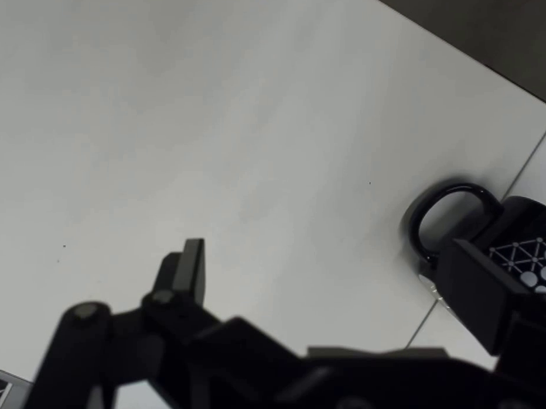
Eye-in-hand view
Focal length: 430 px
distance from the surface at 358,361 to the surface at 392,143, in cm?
29.9 cm
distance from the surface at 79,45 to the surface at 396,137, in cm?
26.5 cm
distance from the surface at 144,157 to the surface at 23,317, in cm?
17.9 cm
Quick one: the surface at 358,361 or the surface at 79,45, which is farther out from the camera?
the surface at 79,45
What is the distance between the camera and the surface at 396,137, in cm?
37.1 cm
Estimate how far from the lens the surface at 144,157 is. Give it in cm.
34.6 cm
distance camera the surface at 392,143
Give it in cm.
37.2 cm
